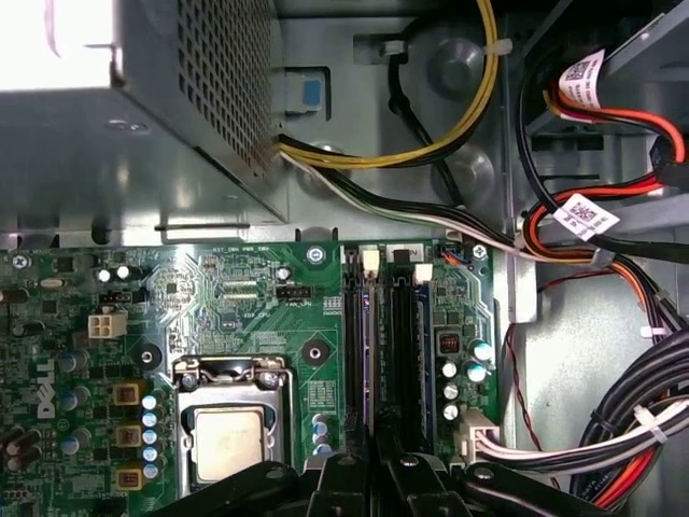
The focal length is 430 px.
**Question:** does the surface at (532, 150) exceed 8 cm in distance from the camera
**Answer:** yep

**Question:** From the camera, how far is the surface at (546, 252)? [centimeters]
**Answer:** About 17.0 cm.

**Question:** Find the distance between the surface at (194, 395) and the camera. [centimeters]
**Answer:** Somewhere near 18.3 cm.

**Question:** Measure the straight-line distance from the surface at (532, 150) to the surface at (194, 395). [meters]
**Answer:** Around 0.188 m.

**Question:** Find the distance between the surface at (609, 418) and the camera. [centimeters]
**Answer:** 14.4 cm, roughly.

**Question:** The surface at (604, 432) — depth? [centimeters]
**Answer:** 14.3 cm or so.

